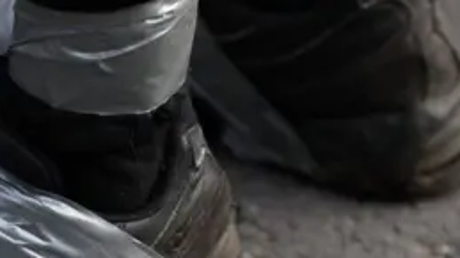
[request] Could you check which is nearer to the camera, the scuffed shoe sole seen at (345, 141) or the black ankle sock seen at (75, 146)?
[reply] The black ankle sock.
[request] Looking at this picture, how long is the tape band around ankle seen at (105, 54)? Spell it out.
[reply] Eight centimetres.
